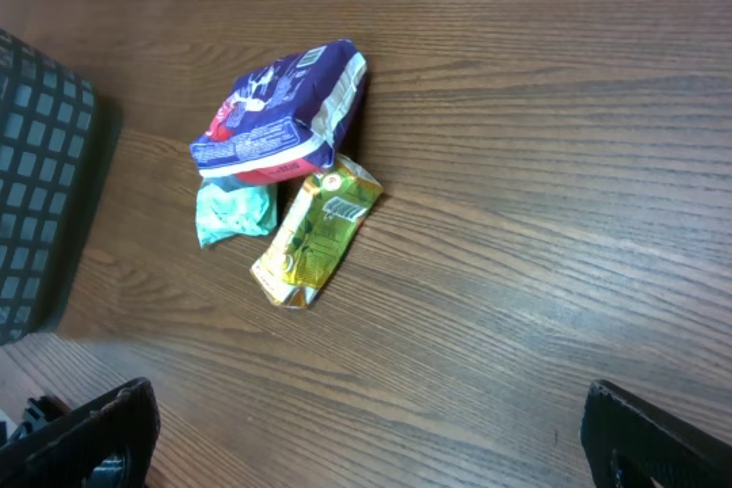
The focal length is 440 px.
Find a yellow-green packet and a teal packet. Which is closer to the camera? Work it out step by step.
Yellow-green packet: at (294, 266), depth: about 36.4 cm
Teal packet: at (237, 210), depth: about 42.8 cm
Depths: 36.4 < 42.8
Answer: yellow-green packet
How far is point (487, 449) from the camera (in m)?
0.318
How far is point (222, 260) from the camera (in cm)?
46.7
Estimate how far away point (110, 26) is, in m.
0.651
